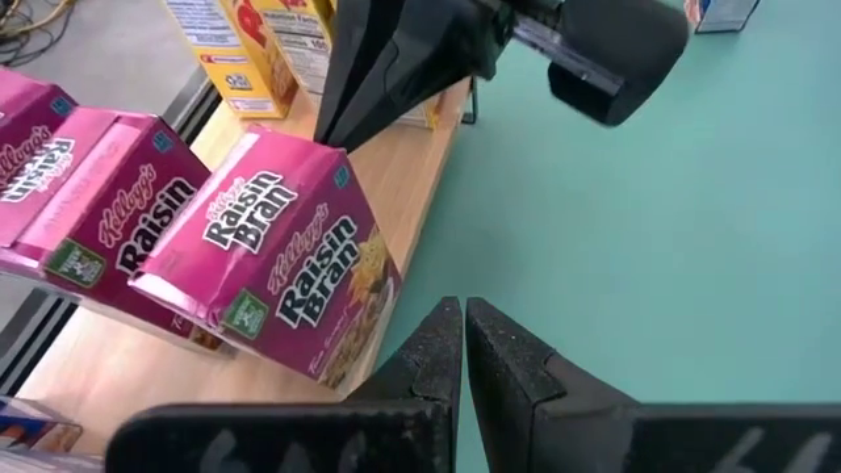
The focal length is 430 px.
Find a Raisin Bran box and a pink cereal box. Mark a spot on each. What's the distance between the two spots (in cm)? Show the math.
Raisin Bran box: at (276, 234), depth ≈ 13.6 cm
Pink cereal box: at (36, 105), depth ≈ 18.3 cm
Gap in the image plane ≈ 13.4 cm
Depth gap = 18.3 - 13.6 = 4.7 cm
Straight-line distance = sqrt(gap in the image plane^2 + depth gap^2) = sqrt(13.4^2 + 4.7^2) = 14.2 cm
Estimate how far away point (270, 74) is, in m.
0.301
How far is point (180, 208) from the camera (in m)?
0.187
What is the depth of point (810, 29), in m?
0.372
